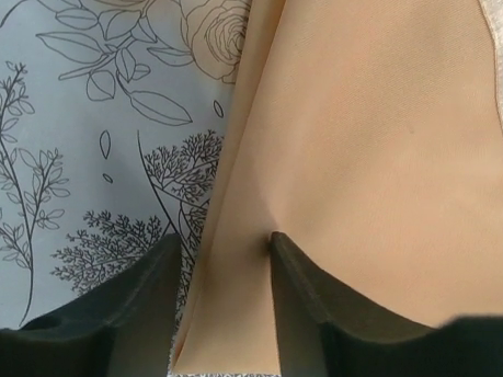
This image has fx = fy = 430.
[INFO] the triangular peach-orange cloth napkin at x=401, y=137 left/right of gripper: right
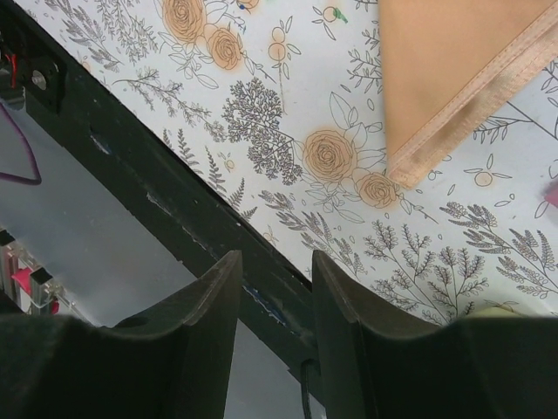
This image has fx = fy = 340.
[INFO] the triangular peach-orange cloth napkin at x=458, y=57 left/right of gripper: right
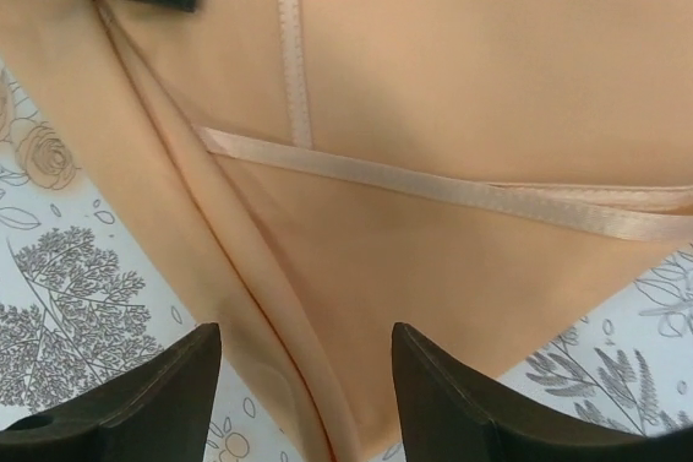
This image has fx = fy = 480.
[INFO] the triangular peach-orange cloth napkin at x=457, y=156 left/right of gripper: right
